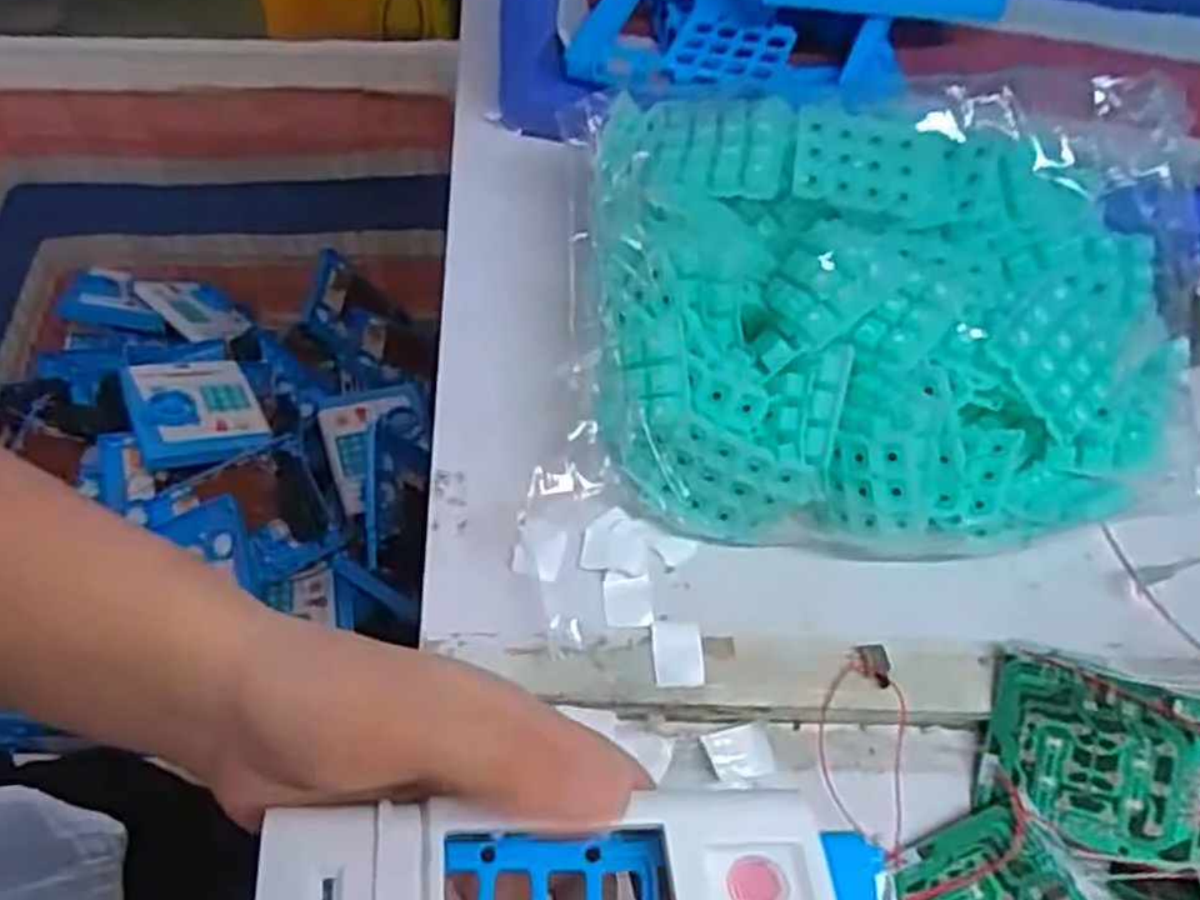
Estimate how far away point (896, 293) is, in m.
0.39
